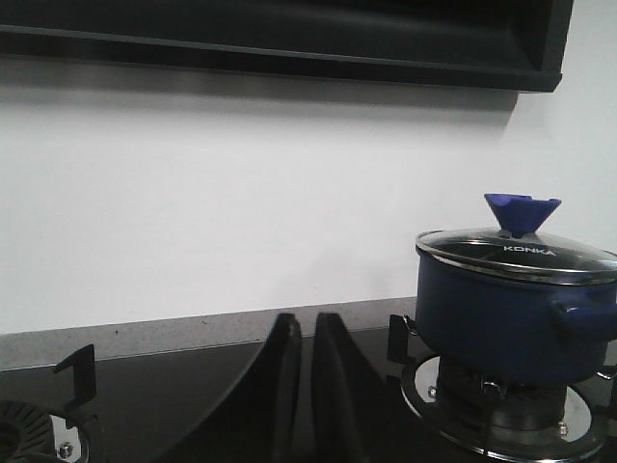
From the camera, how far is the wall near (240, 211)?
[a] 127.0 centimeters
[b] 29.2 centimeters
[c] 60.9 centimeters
c
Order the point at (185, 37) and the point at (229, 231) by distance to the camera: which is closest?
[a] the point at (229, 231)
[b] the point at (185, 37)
b
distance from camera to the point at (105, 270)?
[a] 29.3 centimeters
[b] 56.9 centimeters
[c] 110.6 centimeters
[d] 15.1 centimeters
b
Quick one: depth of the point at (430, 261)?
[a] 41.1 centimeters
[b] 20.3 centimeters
a
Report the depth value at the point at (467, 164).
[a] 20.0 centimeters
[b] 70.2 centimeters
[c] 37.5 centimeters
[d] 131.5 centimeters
b
